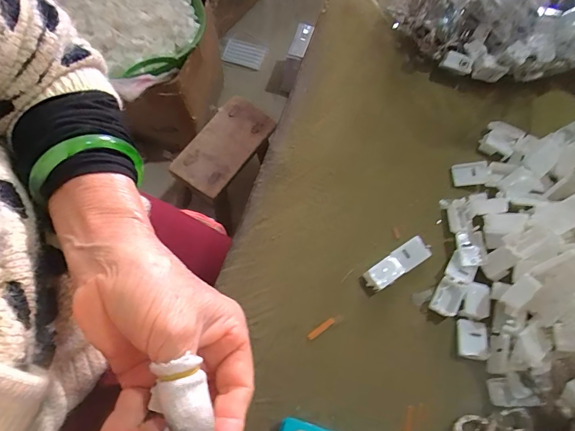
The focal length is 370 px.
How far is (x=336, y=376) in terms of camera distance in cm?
26.2

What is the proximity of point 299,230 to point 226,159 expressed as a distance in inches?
22.83

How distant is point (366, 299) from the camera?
0.28m

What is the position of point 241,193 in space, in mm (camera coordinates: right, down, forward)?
(-119, -57, 968)

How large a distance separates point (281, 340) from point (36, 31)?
268mm

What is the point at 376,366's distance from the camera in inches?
10.50

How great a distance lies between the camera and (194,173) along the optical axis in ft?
2.73

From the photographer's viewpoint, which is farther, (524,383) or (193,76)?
(193,76)

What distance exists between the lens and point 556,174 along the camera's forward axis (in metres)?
0.31

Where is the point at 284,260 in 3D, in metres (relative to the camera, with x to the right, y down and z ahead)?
(-0.003, 0.034, 0.285)

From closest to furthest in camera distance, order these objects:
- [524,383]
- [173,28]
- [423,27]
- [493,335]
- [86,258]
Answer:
[86,258], [524,383], [493,335], [423,27], [173,28]

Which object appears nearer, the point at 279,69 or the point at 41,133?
the point at 41,133

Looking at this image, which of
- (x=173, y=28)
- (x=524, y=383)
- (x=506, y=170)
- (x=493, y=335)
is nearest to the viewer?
(x=524, y=383)

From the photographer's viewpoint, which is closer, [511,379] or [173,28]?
[511,379]

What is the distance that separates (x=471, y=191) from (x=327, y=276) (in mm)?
145

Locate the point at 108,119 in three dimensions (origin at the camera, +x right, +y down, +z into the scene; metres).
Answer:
(-0.131, -0.070, 0.273)

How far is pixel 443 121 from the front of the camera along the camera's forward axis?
0.35 metres

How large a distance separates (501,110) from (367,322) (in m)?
0.25

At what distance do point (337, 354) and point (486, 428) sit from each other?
10.8 centimetres

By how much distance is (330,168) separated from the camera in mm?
322

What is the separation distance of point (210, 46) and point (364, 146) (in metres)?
0.80

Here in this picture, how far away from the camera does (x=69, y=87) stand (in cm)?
27.2

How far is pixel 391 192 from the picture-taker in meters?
0.32
